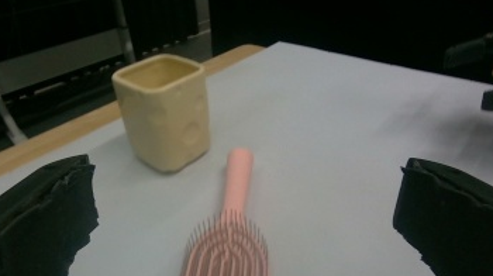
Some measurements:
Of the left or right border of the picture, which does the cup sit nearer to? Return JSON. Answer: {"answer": "left"}
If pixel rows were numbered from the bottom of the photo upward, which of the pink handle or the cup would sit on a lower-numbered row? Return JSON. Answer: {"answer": "the pink handle"}
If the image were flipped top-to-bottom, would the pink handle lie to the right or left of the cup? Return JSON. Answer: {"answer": "right"}
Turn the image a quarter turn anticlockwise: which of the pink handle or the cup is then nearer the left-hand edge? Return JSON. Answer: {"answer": "the cup"}
